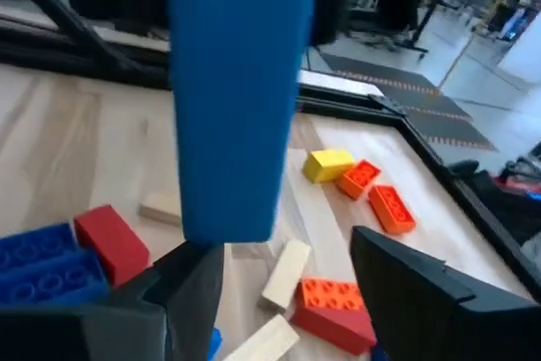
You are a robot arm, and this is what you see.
If the red block seen at (105,234) and the small yellow block seen at (328,161) were lined up directly in front of the lens without changing how far each is from it, which would stay fully visible, the small yellow block seen at (328,161) or the red block seen at (105,234)?
Answer:
the red block
If the small yellow block seen at (328,161) were stacked directly on top of the red block seen at (105,234), which way would the small yellow block seen at (328,161) have to shift sideways in the image: left or right?
Answer:
left
If the gripper needs to reach the red block seen at (105,234), does it go right or left from the camera's viewpoint?
Answer:
left
Suppose the small yellow block seen at (328,161) is slid to the left in the camera's view while the gripper stays still. Relative to the gripper, is the small yellow block seen at (328,161) moving away from it or toward it?
Answer:
toward it
If the arm drove the camera straight at either of the red block seen at (105,234) or the small yellow block seen at (328,161) at the same speed, which would leave more time to stop before impact?
Answer:
the small yellow block
